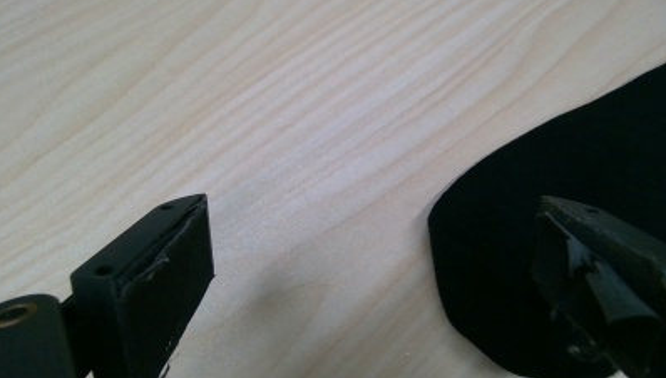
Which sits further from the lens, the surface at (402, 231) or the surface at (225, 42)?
surface at (225, 42)
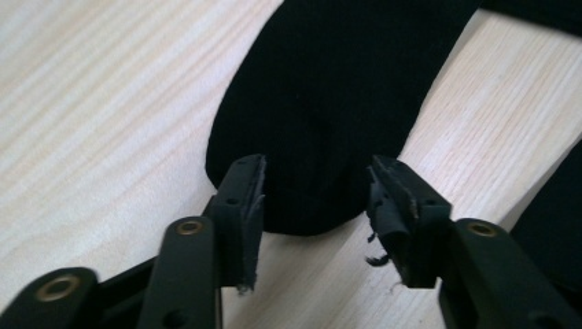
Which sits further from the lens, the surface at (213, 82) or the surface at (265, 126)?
surface at (213, 82)
